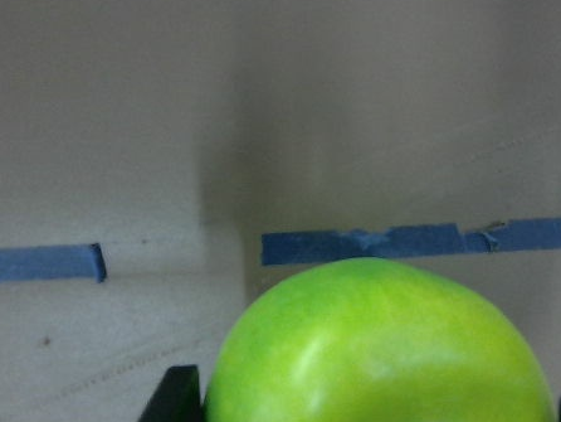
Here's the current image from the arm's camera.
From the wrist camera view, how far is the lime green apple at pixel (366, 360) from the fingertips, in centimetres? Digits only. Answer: 3.0
